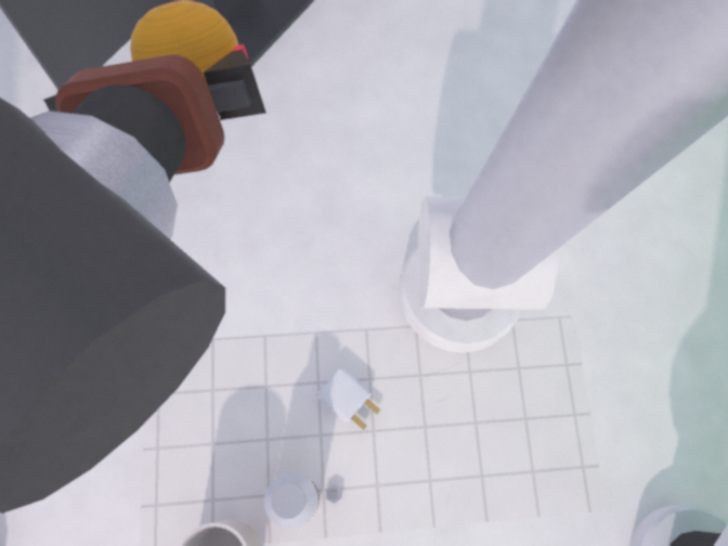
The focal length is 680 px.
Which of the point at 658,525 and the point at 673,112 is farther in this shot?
the point at 658,525

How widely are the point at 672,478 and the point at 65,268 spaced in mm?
713

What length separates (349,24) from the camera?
901mm

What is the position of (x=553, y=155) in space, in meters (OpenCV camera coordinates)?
(0.095, -0.059, 0.337)

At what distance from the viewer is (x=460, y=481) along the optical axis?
2.382ft

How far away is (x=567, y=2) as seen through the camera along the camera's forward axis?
92.6 centimetres

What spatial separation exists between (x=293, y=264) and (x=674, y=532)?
1.647 ft

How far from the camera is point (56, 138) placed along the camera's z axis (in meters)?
0.275

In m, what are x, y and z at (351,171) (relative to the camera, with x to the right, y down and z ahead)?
(-0.015, -0.124, 0.835)

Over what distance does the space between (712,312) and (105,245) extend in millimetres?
762

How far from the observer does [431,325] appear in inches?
29.22

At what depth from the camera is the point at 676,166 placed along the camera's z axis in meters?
0.854

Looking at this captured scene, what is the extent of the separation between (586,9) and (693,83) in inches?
2.15

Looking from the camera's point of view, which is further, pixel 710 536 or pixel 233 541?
pixel 233 541

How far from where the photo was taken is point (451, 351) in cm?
76.5

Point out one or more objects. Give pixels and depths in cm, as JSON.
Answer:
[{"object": "charger", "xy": [346, 397], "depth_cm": 73.0}]

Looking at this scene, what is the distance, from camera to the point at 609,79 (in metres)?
0.262
